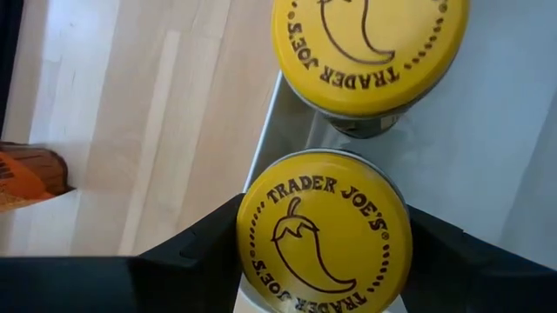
Query: How far is the spot at pixel column 14, row 169 away from the yellow-lidded jar at column 322, row 228? No need to be exact.
Result: 24 cm or so.
Query: Where along the depth axis is the spot at pixel column 89, row 210, counting from the camera? No need to be exact.
Result: It's about 23 cm away.
Query: Distance of the yellow-lidded jar at column 322, row 228 from the lens? No need to be exact.
Result: I'd estimate 7 cm.
